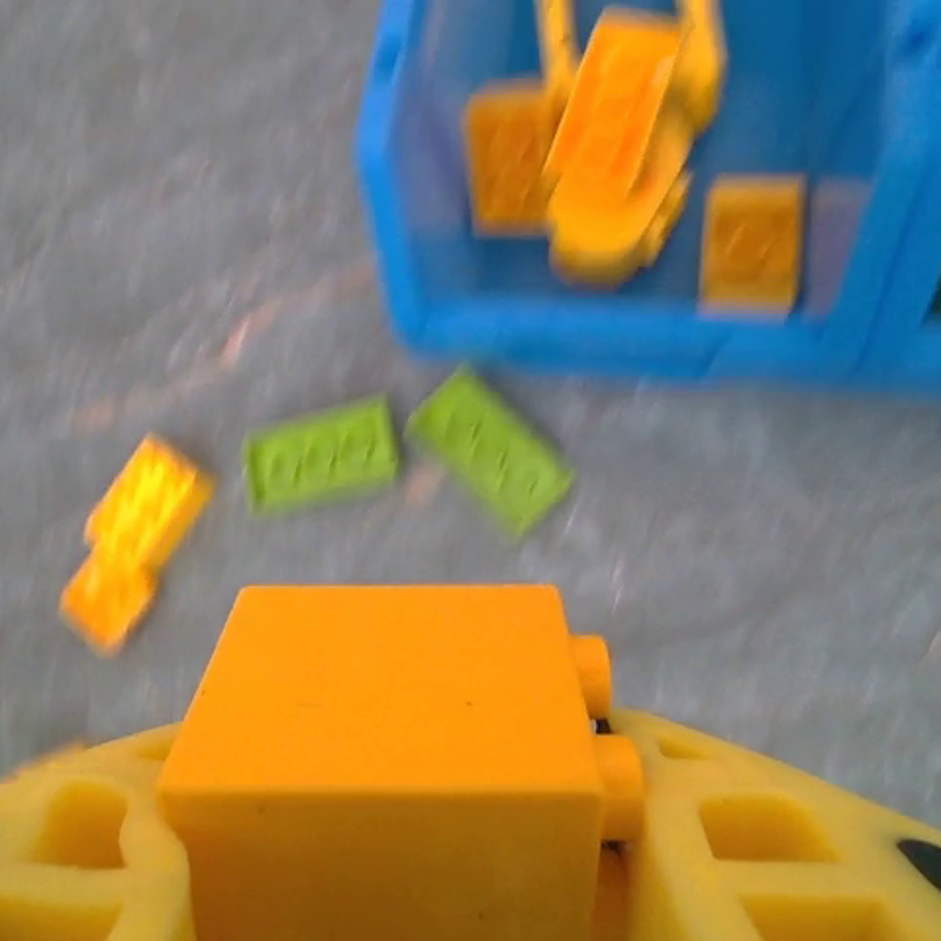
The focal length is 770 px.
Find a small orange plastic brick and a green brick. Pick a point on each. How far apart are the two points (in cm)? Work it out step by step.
Small orange plastic brick: pixel (755, 214), depth ~ 28.1 cm
Green brick: pixel (463, 422), depth ~ 30.6 cm
Difference in the image plane ~ 13.1 cm
Depth difference = 30.6 - 28.1 = 2.5 cm
Distance = sqrt(difference in the image plane**2 + depth difference**2) = sqrt(13.1**2 + 2.5**2) = 13.3 cm
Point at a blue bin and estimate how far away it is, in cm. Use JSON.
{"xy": [834, 102], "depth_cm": 26.4}
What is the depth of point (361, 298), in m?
0.341
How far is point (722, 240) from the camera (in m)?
0.284
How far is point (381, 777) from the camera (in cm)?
6.3
